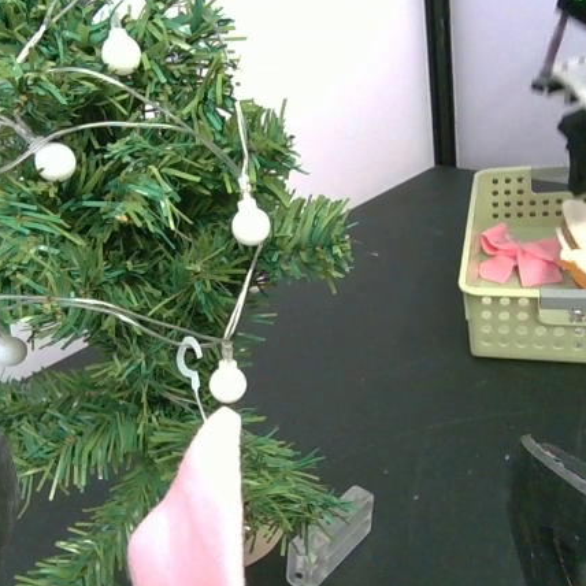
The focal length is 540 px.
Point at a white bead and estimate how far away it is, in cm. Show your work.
Pixel: (55, 159)
Edge pixels: (34, 162), (75, 162)
Size in pixels = 75 - 34 = 41 px
True size ≈ 1.5 cm
Distance from the camera = focal length · true size / size in pixels = 540 · 1.5 / 41 = 19.8 cm
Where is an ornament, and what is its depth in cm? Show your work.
Pixel: (122, 52)
Edge pixels: (107, 39), (136, 68)
Size in pixels = √((136 - 107)² + (68 - 39)²) = 41 px
True size ≈ 1.6 cm
Distance from the camera = focal length · true size / size in pixels = 540 · 1.6 / 41 = 21.1 cm
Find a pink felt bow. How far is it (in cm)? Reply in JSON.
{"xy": [536, 258], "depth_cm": 61.1}
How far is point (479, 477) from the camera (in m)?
0.399
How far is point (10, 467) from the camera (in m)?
0.094
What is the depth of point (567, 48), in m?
0.761
